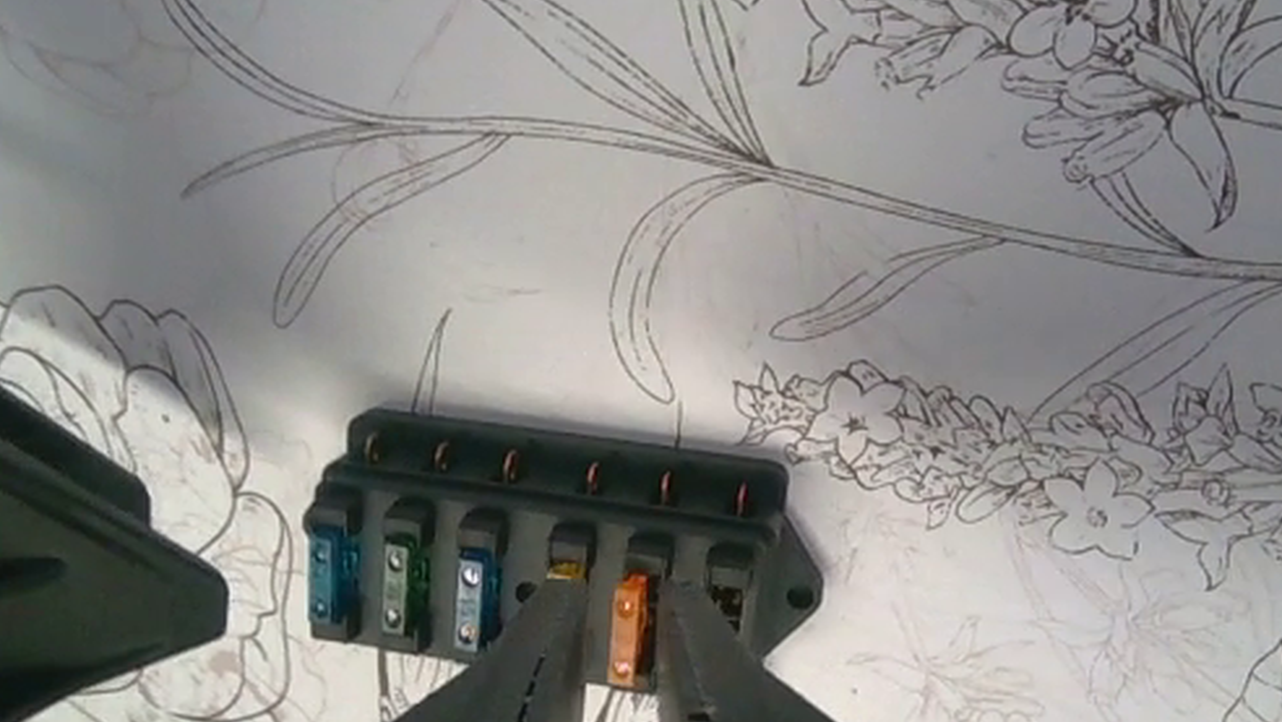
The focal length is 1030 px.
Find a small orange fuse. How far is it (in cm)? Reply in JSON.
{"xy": [631, 603], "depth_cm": 18.8}
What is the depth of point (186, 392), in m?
0.23
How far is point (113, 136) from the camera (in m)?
0.22
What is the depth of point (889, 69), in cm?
19.1
